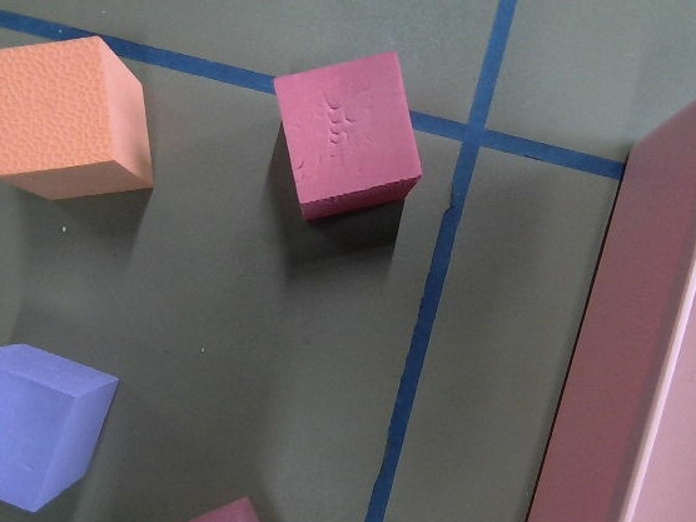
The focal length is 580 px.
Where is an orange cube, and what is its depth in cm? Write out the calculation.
Location: (61, 100)
Opposite edges: (55, 42), (74, 196)
Size in pixels = √((74 − 55)² + (196 − 42)²) = 155 px
True size ≈ 8.0 cm
Distance = focal length × true size ÷ size in pixels = 580 × 8.0 ÷ 155 = 29.9 cm
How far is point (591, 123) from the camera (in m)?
0.329
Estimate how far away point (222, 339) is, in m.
0.332
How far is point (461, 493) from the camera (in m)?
0.330
